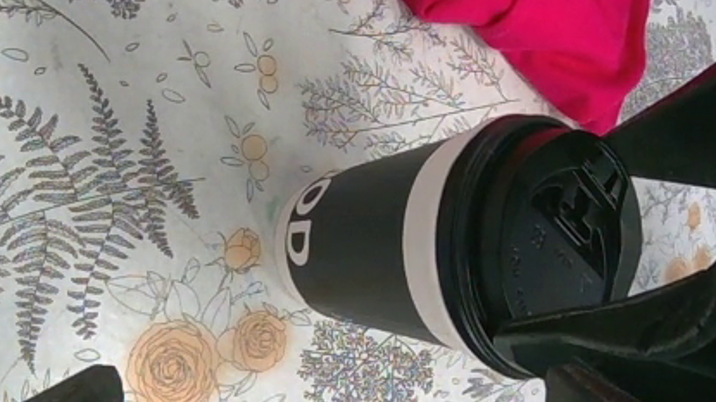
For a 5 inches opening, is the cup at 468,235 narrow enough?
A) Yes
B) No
A)
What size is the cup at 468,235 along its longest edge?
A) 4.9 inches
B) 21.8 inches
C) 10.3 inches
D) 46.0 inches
A)
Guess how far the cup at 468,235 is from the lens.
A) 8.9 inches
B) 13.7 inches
A)
